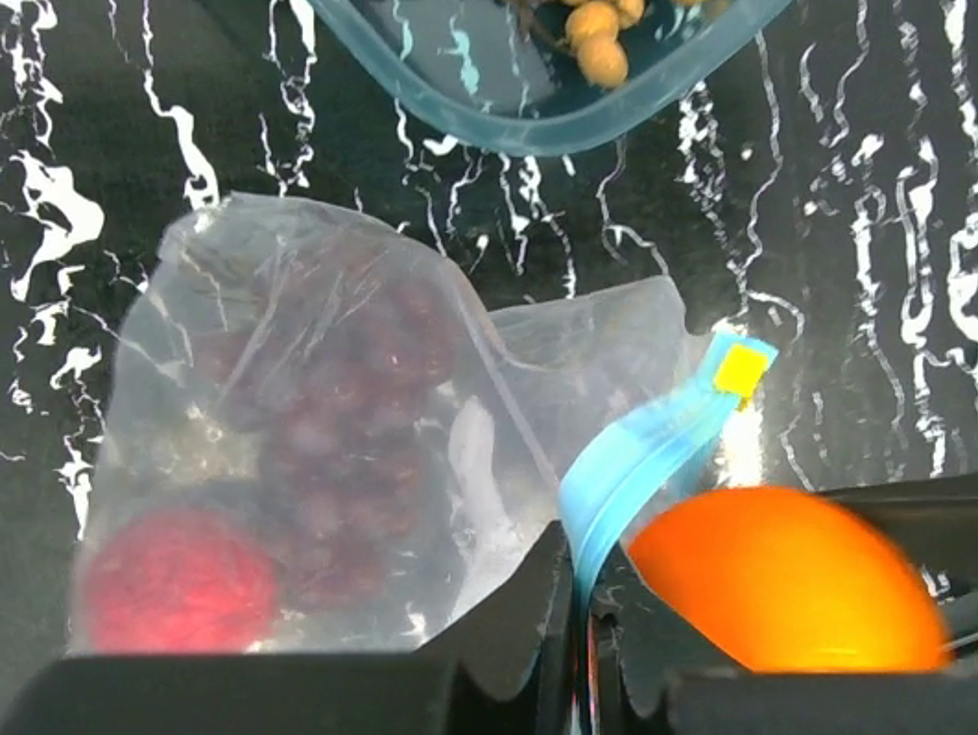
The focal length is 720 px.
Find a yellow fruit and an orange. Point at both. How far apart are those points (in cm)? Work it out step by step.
Yellow fruit: at (600, 54), depth ≈ 32.2 cm
Orange: at (772, 571), depth ≈ 13.4 cm
Difference across the image ≈ 20.2 cm
Depth difference = 32.2 - 13.4 = 18.8 cm
Straight-line distance = sqrt(difference across the image^2 + depth difference^2) = sqrt(20.2^2 + 18.8^2) = 27.6 cm
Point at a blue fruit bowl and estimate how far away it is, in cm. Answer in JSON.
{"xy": [477, 63], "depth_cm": 34.1}
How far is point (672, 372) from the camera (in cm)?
38.6
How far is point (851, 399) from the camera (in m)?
0.428
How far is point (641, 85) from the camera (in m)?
0.368
